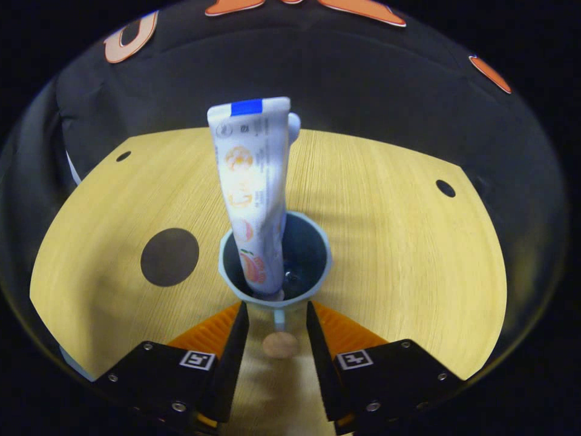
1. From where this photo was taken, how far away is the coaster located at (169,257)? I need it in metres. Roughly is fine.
0.21 m from the camera.
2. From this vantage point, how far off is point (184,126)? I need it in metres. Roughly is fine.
About 0.42 m.
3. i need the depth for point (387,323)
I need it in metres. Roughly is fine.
It's 0.17 m away.
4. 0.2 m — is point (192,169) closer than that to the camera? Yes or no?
No.
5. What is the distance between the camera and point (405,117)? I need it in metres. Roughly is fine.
It's about 0.29 m away.
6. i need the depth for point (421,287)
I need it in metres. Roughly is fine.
Around 0.19 m.
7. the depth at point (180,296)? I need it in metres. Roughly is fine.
It's about 0.18 m away.
